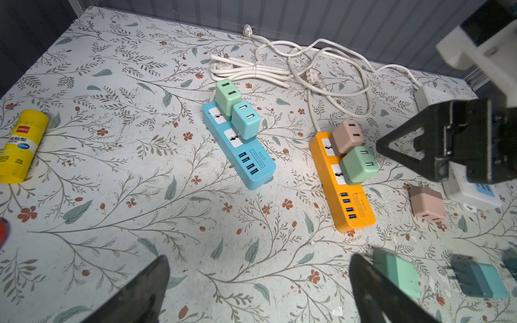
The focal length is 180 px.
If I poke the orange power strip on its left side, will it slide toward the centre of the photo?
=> no
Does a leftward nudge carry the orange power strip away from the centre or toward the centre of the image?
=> toward the centre
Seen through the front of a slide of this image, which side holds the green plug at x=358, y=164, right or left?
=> right
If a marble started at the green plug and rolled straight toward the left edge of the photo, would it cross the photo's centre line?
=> yes
